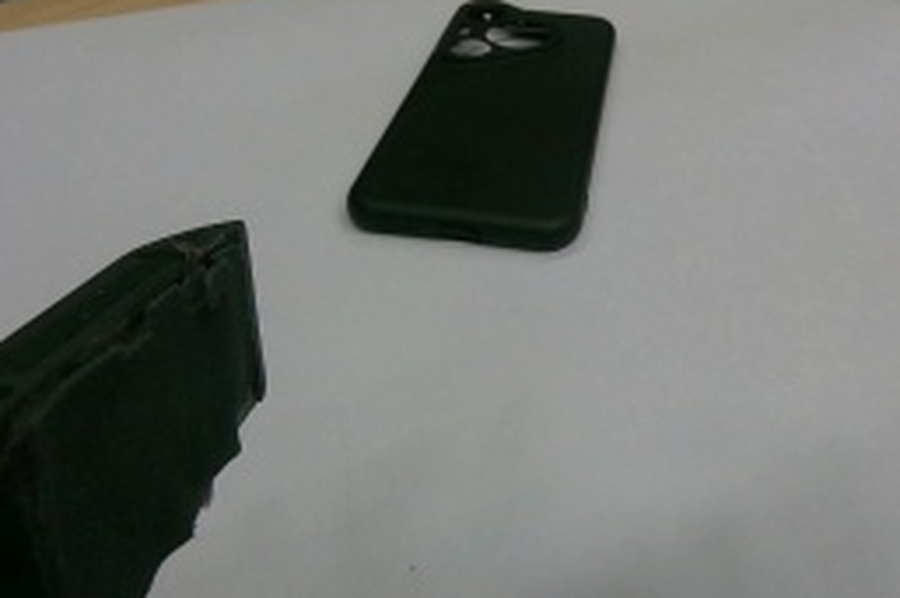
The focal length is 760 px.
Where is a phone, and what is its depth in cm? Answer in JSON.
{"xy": [488, 124], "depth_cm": 28.5}
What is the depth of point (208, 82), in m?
0.323
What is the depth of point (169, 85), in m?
0.318
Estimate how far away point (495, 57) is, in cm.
32.5
